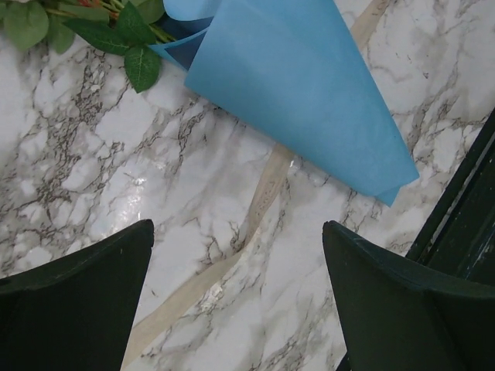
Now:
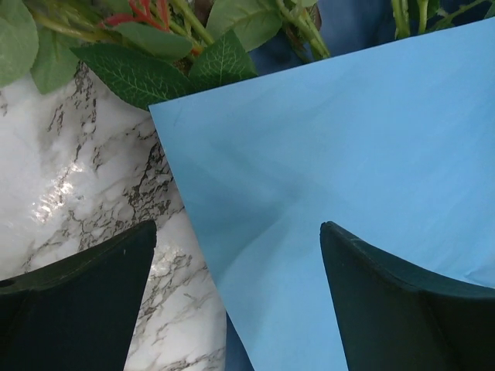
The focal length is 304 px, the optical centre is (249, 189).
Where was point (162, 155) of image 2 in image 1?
[92, 72]
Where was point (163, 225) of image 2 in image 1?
[100, 120]
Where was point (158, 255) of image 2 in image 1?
[99, 142]
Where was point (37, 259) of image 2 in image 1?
[22, 144]
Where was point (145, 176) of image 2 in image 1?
[83, 87]
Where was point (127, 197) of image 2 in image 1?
[73, 101]
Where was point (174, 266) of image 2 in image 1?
[112, 150]
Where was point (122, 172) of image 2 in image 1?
[68, 85]
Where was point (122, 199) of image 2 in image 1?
[71, 103]
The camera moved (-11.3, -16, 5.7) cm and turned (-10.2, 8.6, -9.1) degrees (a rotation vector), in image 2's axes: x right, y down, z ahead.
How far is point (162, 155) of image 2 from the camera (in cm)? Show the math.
Same point in image 1: (92, 72)
Lens distortion: small
With the camera's turn undone = (92, 72) rotated by (10.2, -8.6, 9.1) degrees = (38, -45)
Parallax in y = -45 - 155 = -200 px
Pixels from centre = -45 - 189 = -234 px
Depth = (focal length * move down - pixels from centre * move ahead) / parallax = (304 * (-16) - (-234) * 5.7) / (-200) = (-4864 - (-1333.8)) / (-200) = -3530.2 / (-200) = 17.7 cm
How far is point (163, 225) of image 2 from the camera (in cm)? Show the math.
Same point in image 1: (100, 120)
Lens distortion: small
With the camera's turn undone = (100, 120) rotated by (10.2, -8.6, 9.1) degrees = (45, 19)
Parallax in y = 19 - 225 = -206 px
Pixels from centre = 19 - 189 = -170 px
Depth = (focal length * move down - pixels from centre * move ahead) / parallax = (304 * (-16) - (-170) * 5.7) / (-206) = (-4864 - (-969)) / (-206) = -3895 / (-206) = 18.9 cm
